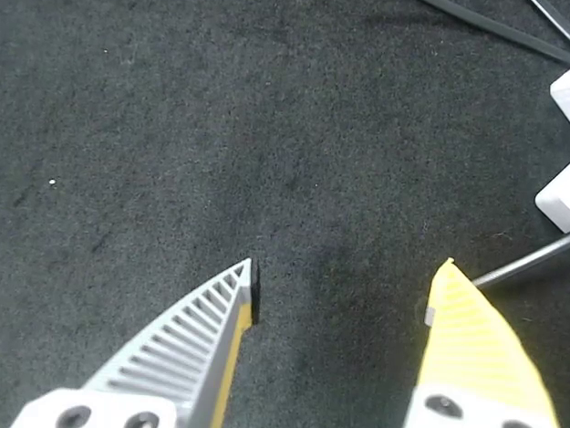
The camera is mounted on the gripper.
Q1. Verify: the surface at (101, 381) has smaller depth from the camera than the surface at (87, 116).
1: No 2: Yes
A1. 2: Yes

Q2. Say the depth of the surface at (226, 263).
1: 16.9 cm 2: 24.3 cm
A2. 1: 16.9 cm

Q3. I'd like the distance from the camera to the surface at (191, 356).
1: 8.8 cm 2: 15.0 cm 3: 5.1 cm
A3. 1: 8.8 cm

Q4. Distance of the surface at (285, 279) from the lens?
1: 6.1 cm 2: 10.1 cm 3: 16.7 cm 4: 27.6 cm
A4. 3: 16.7 cm

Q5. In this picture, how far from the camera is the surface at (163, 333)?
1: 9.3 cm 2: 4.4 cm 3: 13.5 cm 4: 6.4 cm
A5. 1: 9.3 cm

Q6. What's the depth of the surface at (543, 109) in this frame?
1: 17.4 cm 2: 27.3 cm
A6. 1: 17.4 cm

